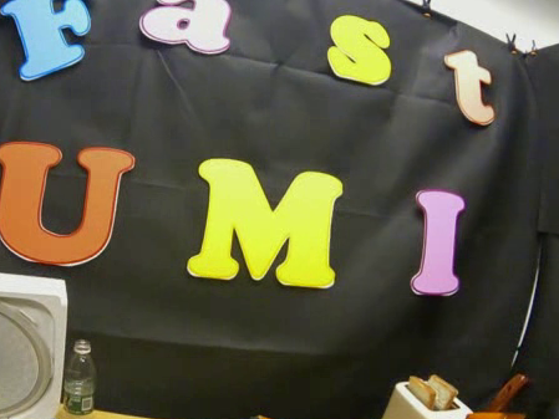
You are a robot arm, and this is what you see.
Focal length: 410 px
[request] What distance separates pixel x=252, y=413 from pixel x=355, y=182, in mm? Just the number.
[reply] 674
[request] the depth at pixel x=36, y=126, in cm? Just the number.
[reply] 79.6
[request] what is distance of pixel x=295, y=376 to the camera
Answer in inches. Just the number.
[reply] 34.1
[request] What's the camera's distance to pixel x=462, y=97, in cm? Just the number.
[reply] 101.5
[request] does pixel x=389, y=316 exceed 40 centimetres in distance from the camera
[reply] yes
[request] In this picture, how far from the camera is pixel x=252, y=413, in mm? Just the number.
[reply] 835
